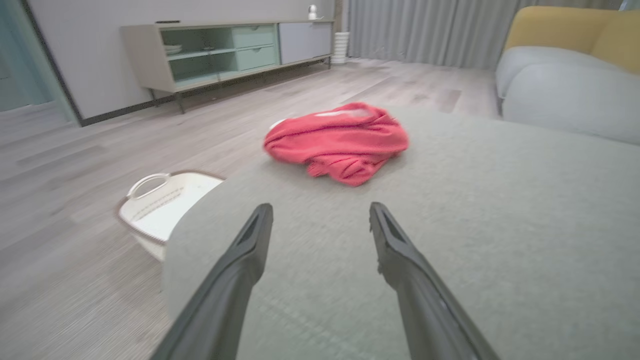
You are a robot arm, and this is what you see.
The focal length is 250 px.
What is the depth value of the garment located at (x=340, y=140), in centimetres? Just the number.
26.4
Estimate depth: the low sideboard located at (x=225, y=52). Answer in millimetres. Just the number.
1668
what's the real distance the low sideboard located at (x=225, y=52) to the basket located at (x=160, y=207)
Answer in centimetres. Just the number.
142.5
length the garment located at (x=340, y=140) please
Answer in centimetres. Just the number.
14.3
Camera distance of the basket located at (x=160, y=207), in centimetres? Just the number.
67.9
